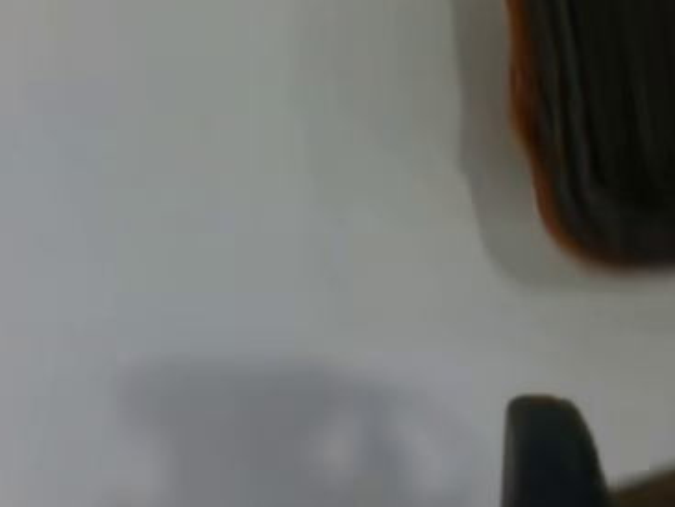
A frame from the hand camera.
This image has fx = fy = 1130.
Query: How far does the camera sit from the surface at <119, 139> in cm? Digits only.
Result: 57.5
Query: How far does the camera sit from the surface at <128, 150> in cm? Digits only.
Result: 57.5
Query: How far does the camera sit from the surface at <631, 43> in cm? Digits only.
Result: 55.1
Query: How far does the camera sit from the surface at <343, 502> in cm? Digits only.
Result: 56.3
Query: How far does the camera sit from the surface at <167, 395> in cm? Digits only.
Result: 56.5
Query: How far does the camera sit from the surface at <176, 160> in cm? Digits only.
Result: 57.5
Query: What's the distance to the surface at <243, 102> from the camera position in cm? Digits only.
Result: 57.9
